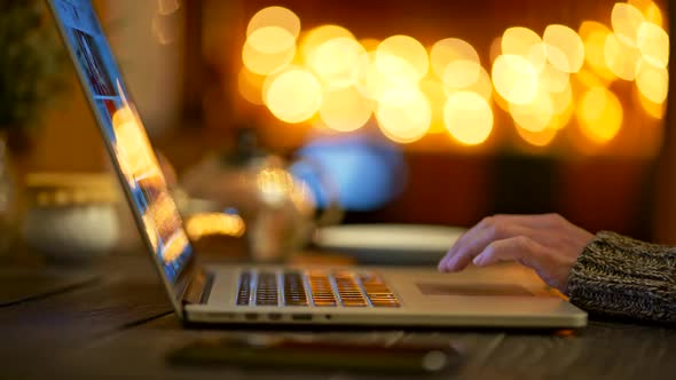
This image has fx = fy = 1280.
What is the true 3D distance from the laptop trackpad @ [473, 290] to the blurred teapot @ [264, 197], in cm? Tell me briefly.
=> 38.8 cm or so.
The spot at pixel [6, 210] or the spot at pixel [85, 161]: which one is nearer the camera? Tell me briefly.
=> The spot at pixel [6, 210] is closer to the camera.
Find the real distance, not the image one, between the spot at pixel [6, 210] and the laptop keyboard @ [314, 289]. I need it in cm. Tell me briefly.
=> About 39.3 cm.
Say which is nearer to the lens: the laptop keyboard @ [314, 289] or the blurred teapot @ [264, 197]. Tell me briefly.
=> The laptop keyboard, by the look of it.
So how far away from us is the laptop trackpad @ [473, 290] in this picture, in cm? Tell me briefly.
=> 90.4 cm or so.
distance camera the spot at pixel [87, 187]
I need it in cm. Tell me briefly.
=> I'd estimate 114.1 cm.
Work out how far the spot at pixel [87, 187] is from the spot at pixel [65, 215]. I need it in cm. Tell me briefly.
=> My estimate is 3.6 cm.
